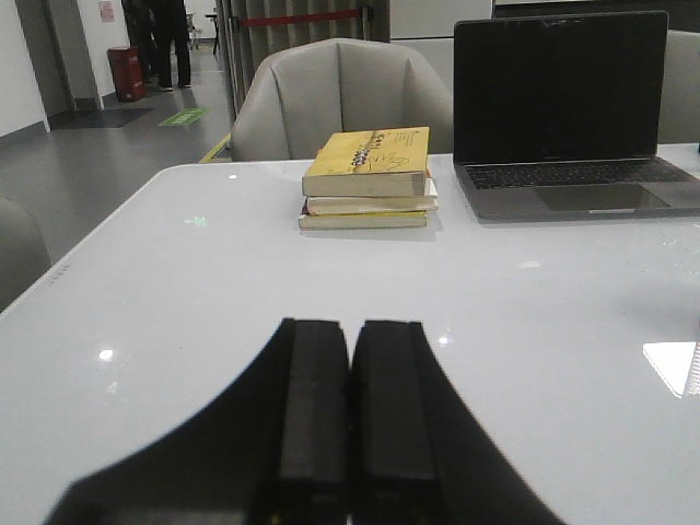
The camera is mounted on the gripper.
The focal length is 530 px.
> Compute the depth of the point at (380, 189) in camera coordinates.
The camera is 62.0 centimeters from the point at (380, 189).
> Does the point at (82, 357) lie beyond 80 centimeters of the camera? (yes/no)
no
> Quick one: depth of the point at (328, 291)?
Roughly 50.6 centimeters from the viewpoint.
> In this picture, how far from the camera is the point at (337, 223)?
Depth: 63.5 centimeters.
